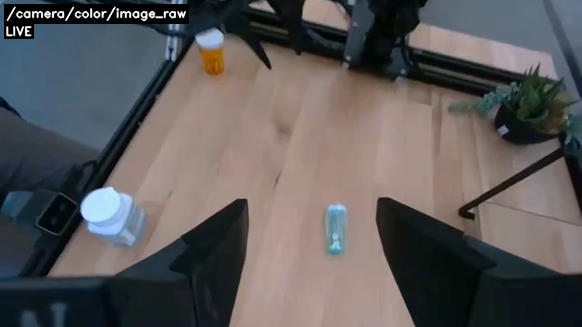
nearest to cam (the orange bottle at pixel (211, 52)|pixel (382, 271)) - pixel (382, 271)
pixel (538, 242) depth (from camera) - 38.8 cm
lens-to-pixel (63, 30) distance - 155.8 cm
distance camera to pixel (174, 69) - 53.1 cm
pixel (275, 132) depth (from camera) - 48.7 cm
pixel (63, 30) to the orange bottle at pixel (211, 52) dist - 159.3 cm
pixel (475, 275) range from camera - 6.3 cm
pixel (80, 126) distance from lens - 129.3 cm
